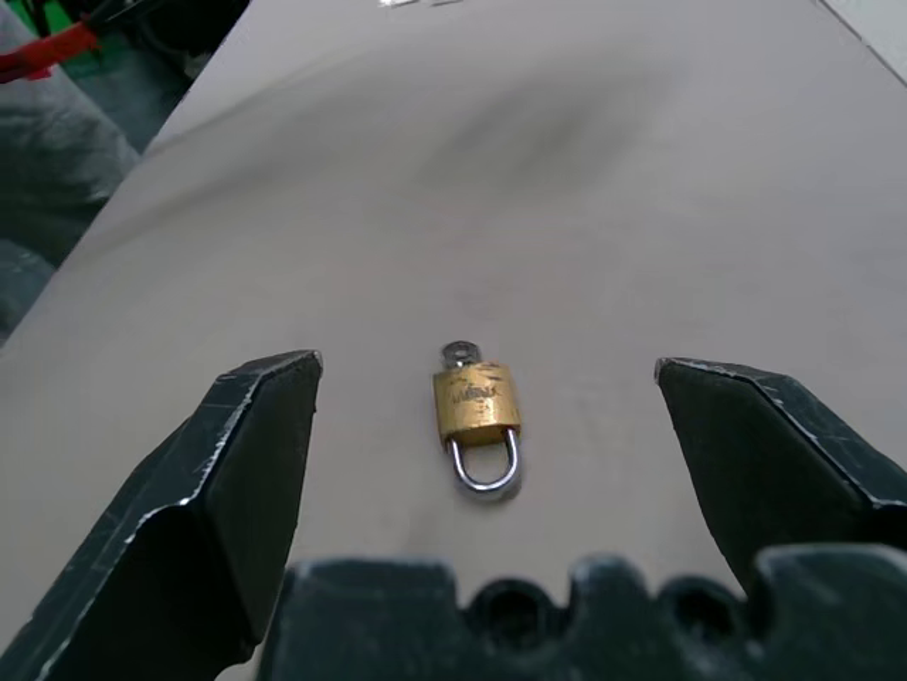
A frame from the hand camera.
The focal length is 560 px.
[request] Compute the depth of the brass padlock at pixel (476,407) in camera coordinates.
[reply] About 0.160 metres.
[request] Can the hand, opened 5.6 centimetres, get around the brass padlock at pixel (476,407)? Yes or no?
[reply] yes
